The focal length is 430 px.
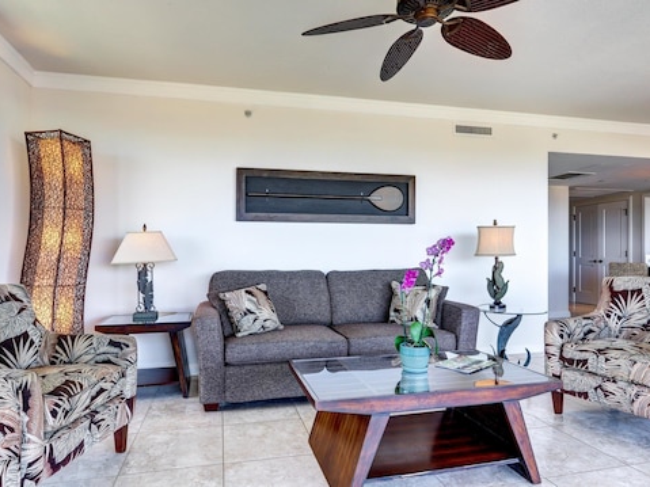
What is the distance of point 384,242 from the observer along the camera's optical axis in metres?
4.00

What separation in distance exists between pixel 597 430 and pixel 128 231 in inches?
138

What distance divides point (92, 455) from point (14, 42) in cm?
268

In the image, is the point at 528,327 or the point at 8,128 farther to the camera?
the point at 528,327

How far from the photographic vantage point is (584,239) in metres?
8.88

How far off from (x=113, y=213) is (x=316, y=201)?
168 cm

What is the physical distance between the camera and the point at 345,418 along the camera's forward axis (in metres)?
1.96

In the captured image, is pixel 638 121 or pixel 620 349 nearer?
pixel 620 349

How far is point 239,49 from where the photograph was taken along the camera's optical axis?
296cm

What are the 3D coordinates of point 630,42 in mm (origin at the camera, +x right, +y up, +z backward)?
(1989, 1310, -2861)

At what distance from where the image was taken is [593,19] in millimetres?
2582

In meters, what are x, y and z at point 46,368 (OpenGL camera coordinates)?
(-1.34, -0.60, -2.08)

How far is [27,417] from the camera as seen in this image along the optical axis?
1506 mm

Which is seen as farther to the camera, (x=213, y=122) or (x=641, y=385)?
(x=213, y=122)

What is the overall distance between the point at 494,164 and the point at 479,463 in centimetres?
314

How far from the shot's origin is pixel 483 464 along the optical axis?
1.90 m

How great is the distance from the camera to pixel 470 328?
10.4ft

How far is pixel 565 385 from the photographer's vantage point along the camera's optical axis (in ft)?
8.82

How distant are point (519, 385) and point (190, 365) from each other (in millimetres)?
2640

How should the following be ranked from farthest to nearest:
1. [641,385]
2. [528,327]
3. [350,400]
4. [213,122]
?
[528,327] → [213,122] → [641,385] → [350,400]

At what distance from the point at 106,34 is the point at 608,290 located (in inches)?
148

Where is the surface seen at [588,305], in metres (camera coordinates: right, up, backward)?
(4.84, -1.15, -8.06)

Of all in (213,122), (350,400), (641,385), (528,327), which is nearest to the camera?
(350,400)
